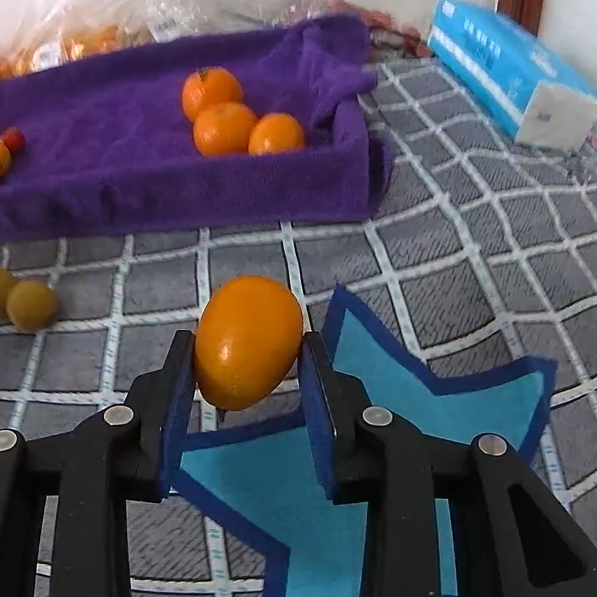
Prompt: Scanning the photo from top to bottom, which of the blue tissue pack or the orange at (249, 334) would you reach first?
Response: the blue tissue pack

Prompt: If this photo were mirrored horizontally, which would appear on the right, the red fruit at (11, 138) or the blue tissue pack?
Response: the red fruit

Prompt: Would the orange at (249, 334) need a longer hook than the red fruit at (11, 138) to pull it in to the camera?
Response: no

Prompt: In a frame centered on the blue tissue pack with image x pointing right, is the x coordinate of the small yellow fruit at (32, 303) positive or negative?
Response: negative

Prompt: If the camera's view of one object were obstructed by the other after lining them up, which would be doing the obstructing, the orange at (249, 334) or the small yellow fruit at (32, 303)?
Response: the orange

Prompt: Which way, left or right, would the red fruit at (11, 138) travel in the picture if someone kicked it straight away from the orange at (249, 334)?
Response: left

